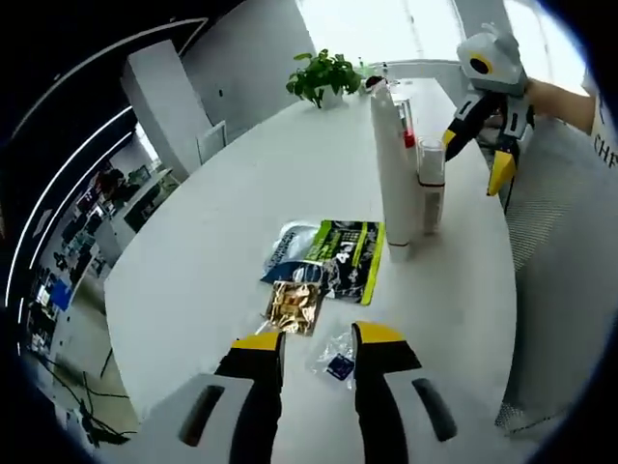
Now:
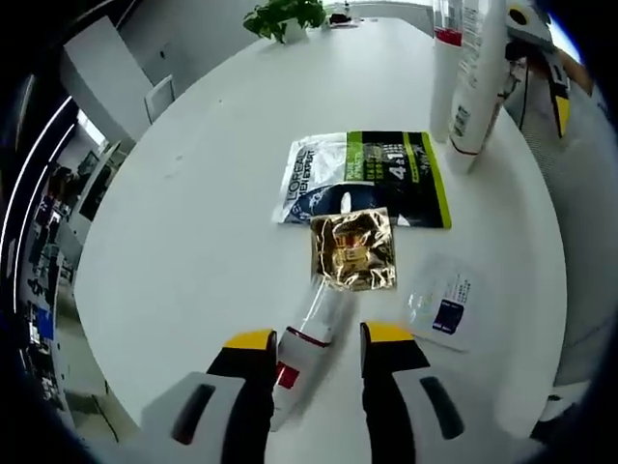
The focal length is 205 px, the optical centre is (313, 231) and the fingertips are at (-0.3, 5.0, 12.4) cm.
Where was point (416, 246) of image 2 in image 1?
[336, 313]
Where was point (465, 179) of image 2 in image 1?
[401, 265]
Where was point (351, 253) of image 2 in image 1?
[289, 308]
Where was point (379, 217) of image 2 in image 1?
[315, 288]
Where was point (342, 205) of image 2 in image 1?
[296, 276]
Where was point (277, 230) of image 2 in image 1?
[256, 285]
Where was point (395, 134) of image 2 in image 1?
[357, 224]
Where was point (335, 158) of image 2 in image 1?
[306, 240]
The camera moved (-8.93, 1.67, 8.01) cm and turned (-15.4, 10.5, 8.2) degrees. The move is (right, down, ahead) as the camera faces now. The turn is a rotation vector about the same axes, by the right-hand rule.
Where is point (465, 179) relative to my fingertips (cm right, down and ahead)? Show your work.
Same point in image 1: (401, 265)
Lens distortion: too large to triangulate
Estimated depth ≈ 15.7 cm
Right of the camera ≈ 15.1 cm
Down from the camera ≈ -5.2 cm
Offset = (right, down, depth) - fingertips = (15.1, -5.2, 15.7) - (-0.3, 5.0, 12.4) = (15.4, -10.2, 3.3) cm
Is that point where the fingertips would close? no
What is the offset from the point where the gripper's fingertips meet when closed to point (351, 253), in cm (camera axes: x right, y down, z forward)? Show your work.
Same point in image 1: (289, 308)
Lens distortion: small
Without the rotation = (289, 308) rotated by (15.4, -10.5, -8.2) degrees = (260, 256)
Disparity in x = 260 - 351 = -91 px
Pixels from centre = 260 - 313 = -53 px
Depth = (focal length · move right - pixels from centre · move ahead) / disparity = (205 · (-8.93) - (-53) · 8.01) / (-91) = (-1830.65 - (-424.53)) / (-91) = -1406.12 / (-91) = 15.5 cm
Right of the camera = (x - centre x) · depth / focal length = (351 - 313) · 15.5 / 205 = 2.9 cm
Down from the camera = (y - centre y) · depth / focal length = (253 - 231) · 15.5 / 205 = 1.7 cm
Offset = (right, down, depth) - fingertips = (2.9, 1.7, 15.5) - (-0.3, 5.0, 12.4) = (3.2, -3.3, 3.1) cm
Is that point where the fingertips would close? no
